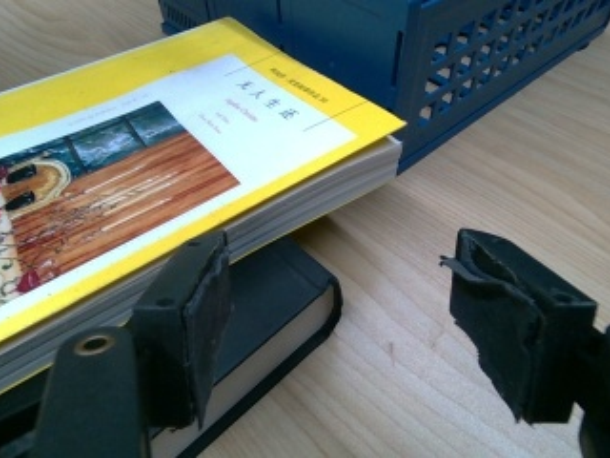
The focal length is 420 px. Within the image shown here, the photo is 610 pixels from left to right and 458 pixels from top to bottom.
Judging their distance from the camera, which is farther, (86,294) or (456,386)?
(456,386)

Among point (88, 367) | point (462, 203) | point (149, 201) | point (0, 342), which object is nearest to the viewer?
point (88, 367)

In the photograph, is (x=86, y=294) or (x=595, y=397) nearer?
(x=595, y=397)

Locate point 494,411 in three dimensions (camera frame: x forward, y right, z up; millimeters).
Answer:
(152, 70, -67)

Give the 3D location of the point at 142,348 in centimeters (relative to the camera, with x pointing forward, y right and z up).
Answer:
(6.8, -2.7, -2.0)

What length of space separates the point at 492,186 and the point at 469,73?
2.43 inches

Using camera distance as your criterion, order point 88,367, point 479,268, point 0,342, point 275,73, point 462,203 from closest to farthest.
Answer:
1. point 88,367
2. point 479,268
3. point 0,342
4. point 275,73
5. point 462,203

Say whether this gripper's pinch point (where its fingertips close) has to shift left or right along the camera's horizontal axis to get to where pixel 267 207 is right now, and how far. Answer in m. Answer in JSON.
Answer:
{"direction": "left", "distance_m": 0.022}

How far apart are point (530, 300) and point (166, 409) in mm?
66

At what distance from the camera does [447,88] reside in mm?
215

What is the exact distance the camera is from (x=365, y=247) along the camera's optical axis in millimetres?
201

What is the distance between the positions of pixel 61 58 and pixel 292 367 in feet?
1.021

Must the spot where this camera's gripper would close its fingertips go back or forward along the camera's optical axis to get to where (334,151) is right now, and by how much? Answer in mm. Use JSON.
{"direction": "forward", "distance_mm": 40}

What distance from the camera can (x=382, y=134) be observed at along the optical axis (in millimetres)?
157

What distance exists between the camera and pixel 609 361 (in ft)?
0.206

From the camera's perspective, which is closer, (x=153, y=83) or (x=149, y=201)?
(x=149, y=201)

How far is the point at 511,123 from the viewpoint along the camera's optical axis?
0.845 feet

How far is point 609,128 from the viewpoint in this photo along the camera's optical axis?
251 mm

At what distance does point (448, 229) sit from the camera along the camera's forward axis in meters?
0.206

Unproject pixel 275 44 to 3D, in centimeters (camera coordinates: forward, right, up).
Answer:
(23.6, -1.7, 10.5)

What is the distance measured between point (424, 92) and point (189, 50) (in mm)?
122

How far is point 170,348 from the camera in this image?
68 millimetres

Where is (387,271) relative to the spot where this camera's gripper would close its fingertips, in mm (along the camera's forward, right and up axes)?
(80, 29, -13)

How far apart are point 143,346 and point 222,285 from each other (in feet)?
0.081

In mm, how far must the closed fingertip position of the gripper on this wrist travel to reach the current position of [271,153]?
59

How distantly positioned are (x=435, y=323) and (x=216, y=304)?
118mm

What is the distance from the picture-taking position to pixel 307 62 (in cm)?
22.1
